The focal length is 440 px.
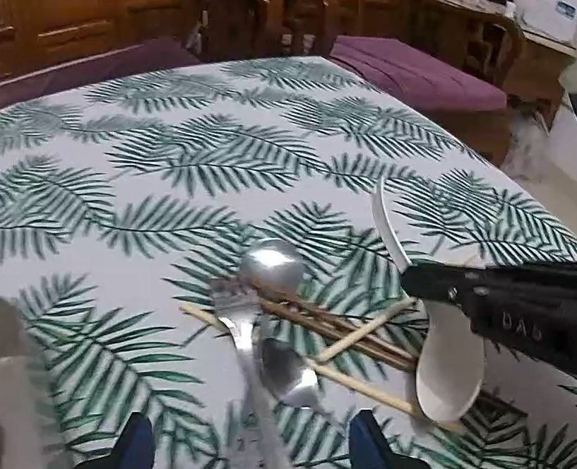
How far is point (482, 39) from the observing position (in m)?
1.201

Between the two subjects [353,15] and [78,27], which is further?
[353,15]

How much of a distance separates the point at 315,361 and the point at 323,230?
0.130m

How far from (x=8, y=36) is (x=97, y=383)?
1.171 m

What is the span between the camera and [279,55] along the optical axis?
2.622 ft

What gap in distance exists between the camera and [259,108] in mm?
537

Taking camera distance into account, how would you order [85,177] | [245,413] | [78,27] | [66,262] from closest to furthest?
[245,413] < [66,262] < [85,177] < [78,27]

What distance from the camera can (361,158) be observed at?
45.8 cm

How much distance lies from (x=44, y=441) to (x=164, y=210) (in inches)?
8.43

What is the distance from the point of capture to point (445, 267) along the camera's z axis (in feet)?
0.739

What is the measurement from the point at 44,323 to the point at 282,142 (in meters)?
0.308

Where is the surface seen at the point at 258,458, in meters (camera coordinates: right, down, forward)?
(-0.014, 0.114, 0.200)

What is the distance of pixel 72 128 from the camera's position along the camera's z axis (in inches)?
18.51

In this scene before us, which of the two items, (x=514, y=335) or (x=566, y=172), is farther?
(x=566, y=172)

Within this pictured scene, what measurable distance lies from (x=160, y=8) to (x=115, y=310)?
1.154 m

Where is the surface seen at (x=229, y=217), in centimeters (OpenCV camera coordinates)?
(-4.8, -1.4, 35.3)

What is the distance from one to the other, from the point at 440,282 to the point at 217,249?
170 mm

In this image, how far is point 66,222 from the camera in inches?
13.12

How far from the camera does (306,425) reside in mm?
220

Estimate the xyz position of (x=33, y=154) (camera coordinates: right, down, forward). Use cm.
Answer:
(-27.6, -10.0, 41.7)

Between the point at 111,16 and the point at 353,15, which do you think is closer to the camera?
the point at 111,16

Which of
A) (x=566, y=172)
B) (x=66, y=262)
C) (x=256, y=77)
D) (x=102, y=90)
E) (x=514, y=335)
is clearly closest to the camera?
(x=514, y=335)

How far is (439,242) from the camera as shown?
0.361 metres
